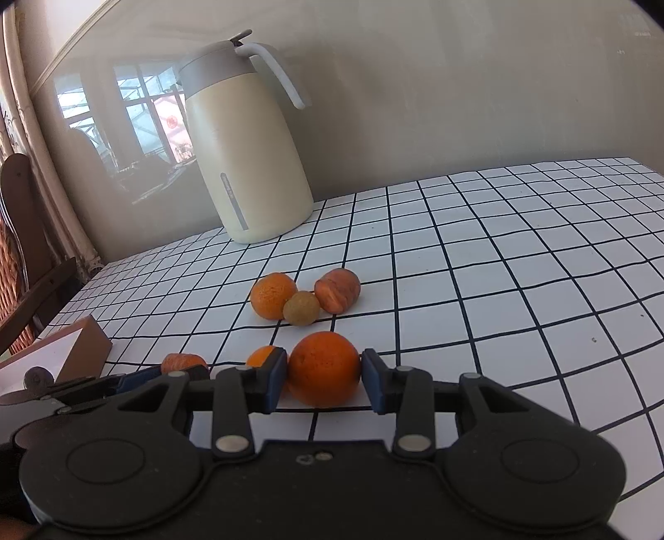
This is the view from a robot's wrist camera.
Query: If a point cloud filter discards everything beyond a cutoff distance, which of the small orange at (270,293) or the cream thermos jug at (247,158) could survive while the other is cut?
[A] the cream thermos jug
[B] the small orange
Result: B
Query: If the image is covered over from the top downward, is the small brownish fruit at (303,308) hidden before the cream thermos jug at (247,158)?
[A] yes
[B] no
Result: B
